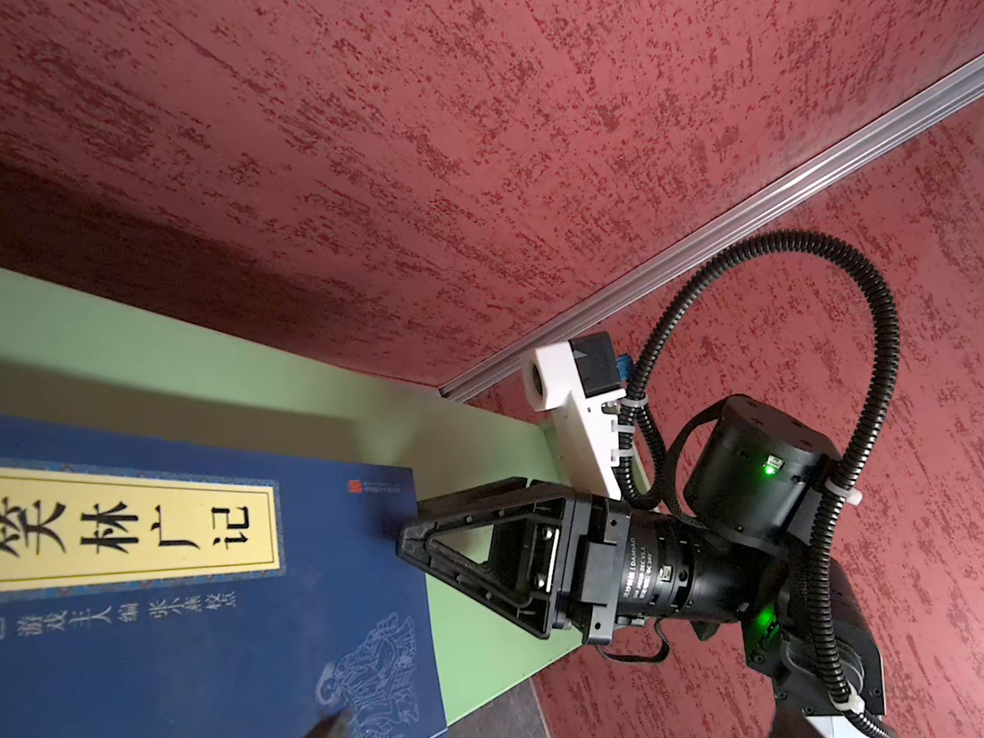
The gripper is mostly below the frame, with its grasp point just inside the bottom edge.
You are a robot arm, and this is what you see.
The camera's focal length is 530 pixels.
The end effector points straight at the yellow title label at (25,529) after shifting 14.4 centimeters to the left and 0.2 centimeters up.
Distance from the fingertips to the blue book: 14.1 centimeters.
